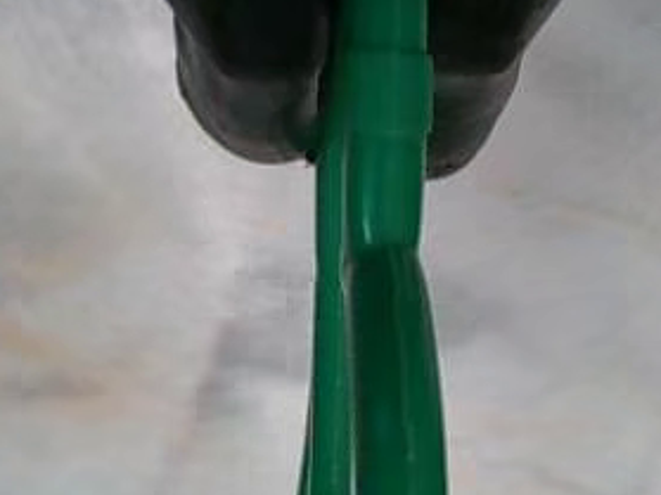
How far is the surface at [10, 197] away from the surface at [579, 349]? The direct distance between the surface at [10, 197] and the surface at [579, 349] works out to 0.390 meters.
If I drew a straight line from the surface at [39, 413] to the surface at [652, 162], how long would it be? As the crow flies, the surface at [39, 413] to the surface at [652, 162] is 0.441 meters.
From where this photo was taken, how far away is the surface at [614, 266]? The z-distance from the camera to the surface at [614, 266] is 0.619 meters.
